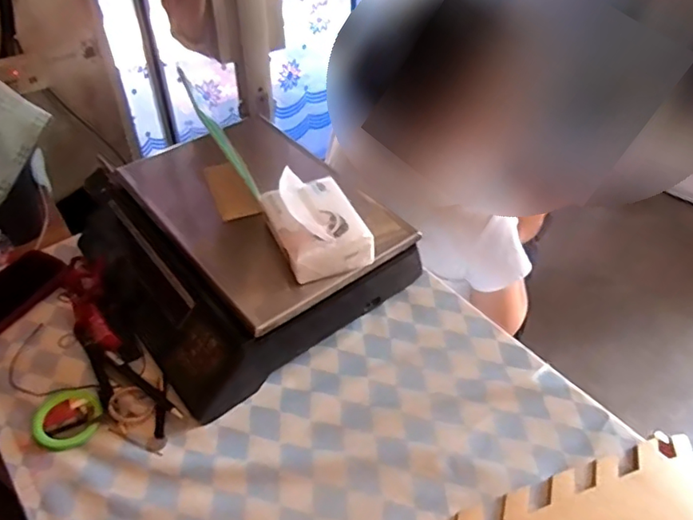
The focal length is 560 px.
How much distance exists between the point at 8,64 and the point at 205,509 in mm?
1156

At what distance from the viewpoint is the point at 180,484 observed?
0.555 m

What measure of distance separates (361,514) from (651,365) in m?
1.477

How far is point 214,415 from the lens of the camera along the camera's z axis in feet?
1.942

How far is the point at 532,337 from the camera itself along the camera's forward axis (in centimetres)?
169.3

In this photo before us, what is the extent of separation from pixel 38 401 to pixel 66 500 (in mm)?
131

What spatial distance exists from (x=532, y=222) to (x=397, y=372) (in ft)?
2.333

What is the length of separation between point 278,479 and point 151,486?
124 millimetres

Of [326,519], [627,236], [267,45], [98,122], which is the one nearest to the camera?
[326,519]

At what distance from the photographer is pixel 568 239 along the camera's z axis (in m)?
2.119

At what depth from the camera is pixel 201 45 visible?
0.895 metres

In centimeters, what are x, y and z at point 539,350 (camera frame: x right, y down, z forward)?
(55.1, 25.9, 163.0)

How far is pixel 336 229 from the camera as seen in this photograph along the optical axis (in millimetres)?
595

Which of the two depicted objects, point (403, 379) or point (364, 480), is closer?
point (364, 480)

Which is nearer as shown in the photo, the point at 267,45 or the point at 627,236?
the point at 267,45

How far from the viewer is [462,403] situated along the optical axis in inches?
24.40

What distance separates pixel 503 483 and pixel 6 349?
0.585 meters

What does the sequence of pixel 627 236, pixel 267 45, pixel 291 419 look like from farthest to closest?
1. pixel 627 236
2. pixel 267 45
3. pixel 291 419

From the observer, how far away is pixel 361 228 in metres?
0.600

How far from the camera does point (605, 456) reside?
23.07 inches

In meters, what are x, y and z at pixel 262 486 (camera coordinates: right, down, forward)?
(-0.083, 0.223, 0.553)

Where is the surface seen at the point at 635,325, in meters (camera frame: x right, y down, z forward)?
(0.937, 0.213, 1.856)

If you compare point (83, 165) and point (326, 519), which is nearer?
point (326, 519)
